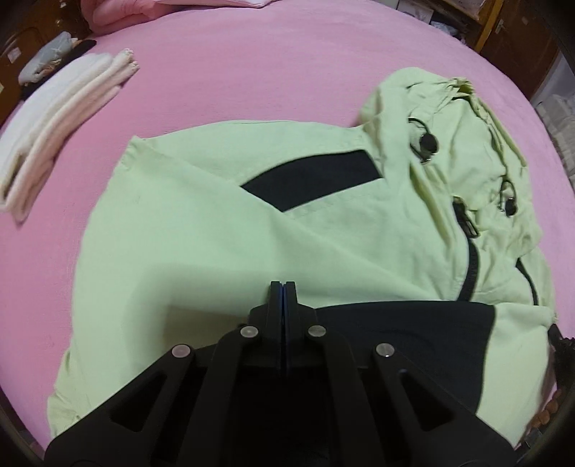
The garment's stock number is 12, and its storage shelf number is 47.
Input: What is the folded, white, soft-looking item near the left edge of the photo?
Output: It is a folded piece of white cloth, possibly a towel.
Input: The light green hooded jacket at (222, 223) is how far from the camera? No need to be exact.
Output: ~5 in
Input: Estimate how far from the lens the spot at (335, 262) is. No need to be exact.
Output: ~5 in
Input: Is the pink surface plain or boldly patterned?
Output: Plain
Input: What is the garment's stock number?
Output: 12
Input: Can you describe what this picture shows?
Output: A pale green hooded garment with black patches lies on a pink surface, with a black gripper in the foreground and folded white cloth off to the left.
